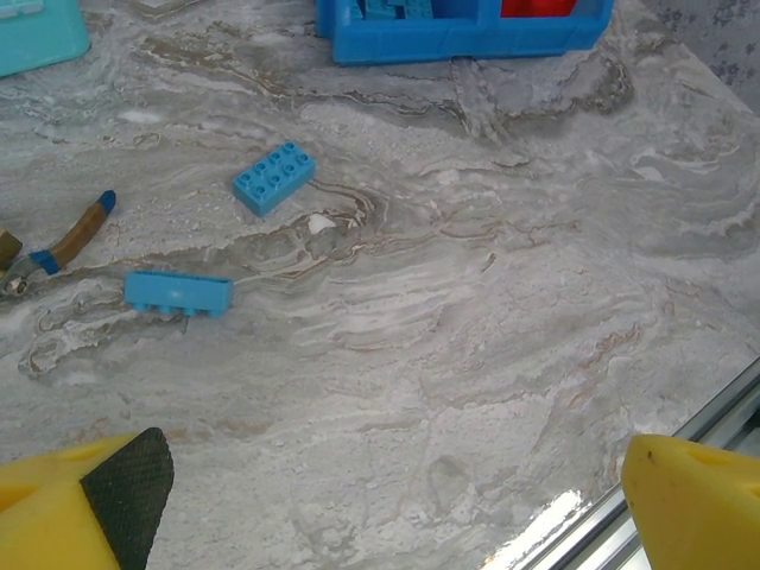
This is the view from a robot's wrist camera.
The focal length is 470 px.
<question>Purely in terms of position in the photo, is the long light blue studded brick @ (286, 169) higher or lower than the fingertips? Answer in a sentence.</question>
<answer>The long light blue studded brick @ (286, 169) is higher in the photo.</answer>
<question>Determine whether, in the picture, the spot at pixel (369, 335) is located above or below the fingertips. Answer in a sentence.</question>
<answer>In the picture, the spot at pixel (369, 335) is above the fingertips.</answer>
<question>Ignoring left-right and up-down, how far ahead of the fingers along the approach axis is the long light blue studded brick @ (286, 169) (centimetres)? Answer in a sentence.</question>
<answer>Projected onto the approach axis, the distance from the fingertips to the long light blue studded brick @ (286, 169) comes to 30.7 cm.</answer>
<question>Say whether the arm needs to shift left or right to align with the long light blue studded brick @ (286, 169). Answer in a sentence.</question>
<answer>Horizontally, the long light blue studded brick @ (286, 169) is offset from the gripper to the left.</answer>
